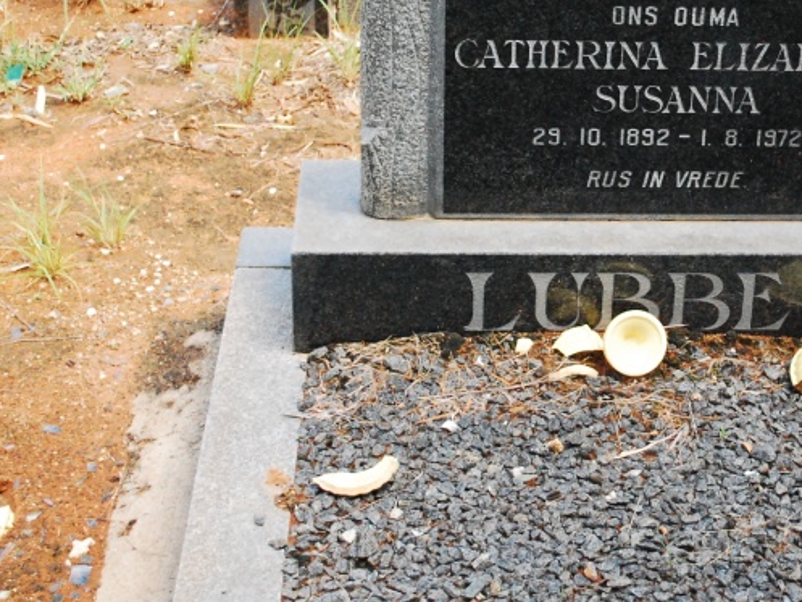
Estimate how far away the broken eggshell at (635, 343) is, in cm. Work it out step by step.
Endpoints: (635, 310), (635, 377)
True size ≈ 8.7 cm
Apparent size = 377 - 310 = 67 px
Focal length ≈ 1930 px
Depth = focal length * true size / apparent size = 1930 * 8.7 / 67 = 250.6 cm
